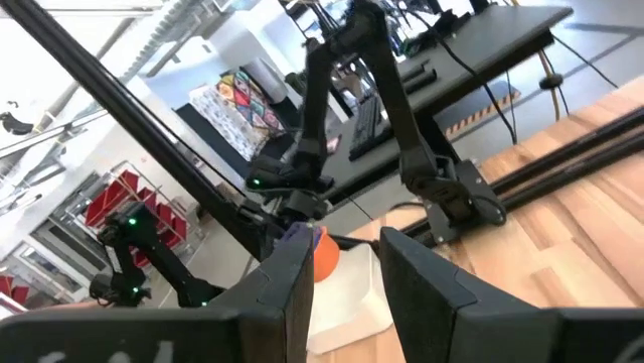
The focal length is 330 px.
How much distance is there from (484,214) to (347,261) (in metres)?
0.260

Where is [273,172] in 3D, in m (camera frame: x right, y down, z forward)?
(-0.084, -0.016, 0.598)

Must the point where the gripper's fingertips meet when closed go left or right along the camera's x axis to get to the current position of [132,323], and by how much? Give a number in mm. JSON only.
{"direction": "left", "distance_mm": 30}

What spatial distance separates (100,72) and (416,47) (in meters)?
1.045

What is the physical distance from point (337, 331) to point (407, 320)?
19.81 inches

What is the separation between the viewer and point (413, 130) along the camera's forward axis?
20.39 inches

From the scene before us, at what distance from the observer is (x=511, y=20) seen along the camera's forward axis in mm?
836

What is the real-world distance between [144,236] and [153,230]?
0.076 feet

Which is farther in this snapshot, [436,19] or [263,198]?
[436,19]

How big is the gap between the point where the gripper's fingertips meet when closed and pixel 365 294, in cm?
45.6

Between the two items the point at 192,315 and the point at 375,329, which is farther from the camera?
the point at 375,329

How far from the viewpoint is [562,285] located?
40.5 cm

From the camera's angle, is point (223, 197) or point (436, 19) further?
point (436, 19)

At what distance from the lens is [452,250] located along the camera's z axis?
1.862 ft

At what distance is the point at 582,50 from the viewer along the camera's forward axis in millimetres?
2292

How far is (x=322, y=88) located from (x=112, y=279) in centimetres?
59.0

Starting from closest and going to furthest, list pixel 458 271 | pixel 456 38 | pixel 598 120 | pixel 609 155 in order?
1. pixel 458 271
2. pixel 609 155
3. pixel 598 120
4. pixel 456 38

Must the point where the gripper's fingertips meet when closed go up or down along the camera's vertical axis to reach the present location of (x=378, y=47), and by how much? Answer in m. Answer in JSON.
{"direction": "up", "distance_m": 0.202}

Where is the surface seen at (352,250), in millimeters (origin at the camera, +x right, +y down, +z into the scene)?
(66, 135, 641)

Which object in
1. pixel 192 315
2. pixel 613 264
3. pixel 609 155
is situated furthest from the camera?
pixel 609 155

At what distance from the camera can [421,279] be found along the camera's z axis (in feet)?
0.241

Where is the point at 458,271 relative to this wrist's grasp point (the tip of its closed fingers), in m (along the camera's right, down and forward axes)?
(0.021, 0.002, -0.036)

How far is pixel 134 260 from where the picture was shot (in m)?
0.742

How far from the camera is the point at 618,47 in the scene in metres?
2.062

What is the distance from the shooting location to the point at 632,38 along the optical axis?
6.672 ft

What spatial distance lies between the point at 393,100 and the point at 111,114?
450 mm

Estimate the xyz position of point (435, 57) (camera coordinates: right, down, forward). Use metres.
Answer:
(0.369, -0.392, 1.028)
